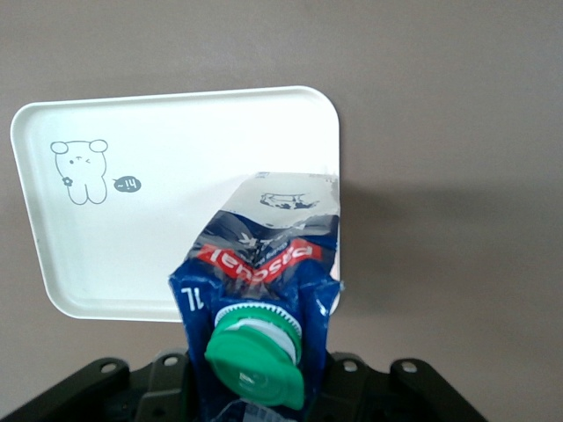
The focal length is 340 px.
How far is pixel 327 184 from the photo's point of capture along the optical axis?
0.252 meters

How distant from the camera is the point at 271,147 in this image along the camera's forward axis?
0.977ft

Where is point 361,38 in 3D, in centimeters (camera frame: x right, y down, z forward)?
(6.4, -14.2, 27.5)

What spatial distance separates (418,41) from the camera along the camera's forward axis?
271mm

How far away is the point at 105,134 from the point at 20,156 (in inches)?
3.58

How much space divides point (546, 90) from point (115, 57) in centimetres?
36.3

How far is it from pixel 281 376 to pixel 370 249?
23.0cm

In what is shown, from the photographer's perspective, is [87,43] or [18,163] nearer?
[87,43]

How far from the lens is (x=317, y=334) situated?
4.23 inches

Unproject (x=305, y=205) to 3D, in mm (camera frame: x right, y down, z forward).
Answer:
(12, -4, 184)

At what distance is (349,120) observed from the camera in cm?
29.1

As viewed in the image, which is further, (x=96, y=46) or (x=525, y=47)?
(x=96, y=46)

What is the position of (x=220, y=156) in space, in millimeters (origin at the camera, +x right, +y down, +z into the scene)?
(-57, -51, 307)

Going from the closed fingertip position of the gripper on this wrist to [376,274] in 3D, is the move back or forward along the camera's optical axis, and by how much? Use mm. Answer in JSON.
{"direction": "forward", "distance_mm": 157}

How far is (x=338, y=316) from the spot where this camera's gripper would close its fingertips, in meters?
0.187

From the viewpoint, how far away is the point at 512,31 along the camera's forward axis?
262mm

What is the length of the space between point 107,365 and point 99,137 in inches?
10.43

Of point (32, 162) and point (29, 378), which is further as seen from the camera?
point (29, 378)

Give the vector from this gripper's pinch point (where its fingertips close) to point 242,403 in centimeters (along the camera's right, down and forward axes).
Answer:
(-0.3, 0.4, -5.1)

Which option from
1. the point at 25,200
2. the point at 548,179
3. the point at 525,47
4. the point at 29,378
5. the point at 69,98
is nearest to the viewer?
the point at 525,47

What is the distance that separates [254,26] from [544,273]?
33.3 cm

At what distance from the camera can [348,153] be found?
0.976 feet

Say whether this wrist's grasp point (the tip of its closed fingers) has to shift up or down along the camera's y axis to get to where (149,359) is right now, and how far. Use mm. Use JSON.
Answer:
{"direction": "down", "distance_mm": 103}

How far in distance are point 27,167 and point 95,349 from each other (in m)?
0.209

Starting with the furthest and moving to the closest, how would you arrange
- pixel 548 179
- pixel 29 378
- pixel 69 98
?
1. pixel 29 378
2. pixel 69 98
3. pixel 548 179

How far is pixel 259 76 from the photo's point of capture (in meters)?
0.291

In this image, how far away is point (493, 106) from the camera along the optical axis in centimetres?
27.6
